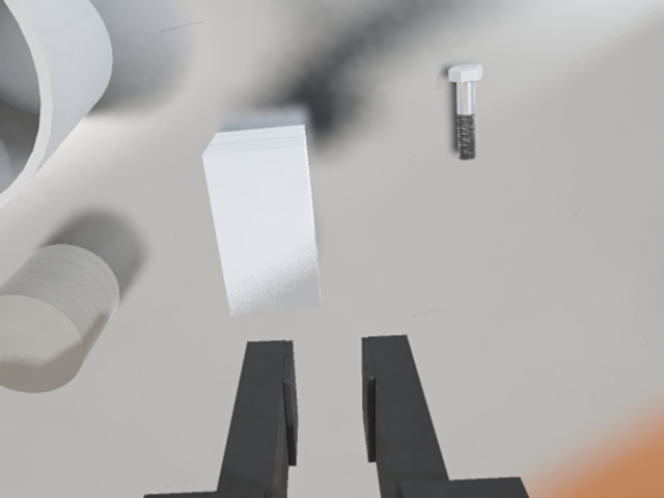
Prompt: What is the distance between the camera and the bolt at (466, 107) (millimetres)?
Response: 242 mm

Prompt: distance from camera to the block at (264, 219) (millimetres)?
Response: 227 mm

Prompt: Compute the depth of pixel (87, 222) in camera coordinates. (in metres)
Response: 0.266 m

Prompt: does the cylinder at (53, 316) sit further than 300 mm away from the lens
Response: nope

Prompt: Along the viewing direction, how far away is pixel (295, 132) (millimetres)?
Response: 239 mm

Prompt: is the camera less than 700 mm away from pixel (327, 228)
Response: yep

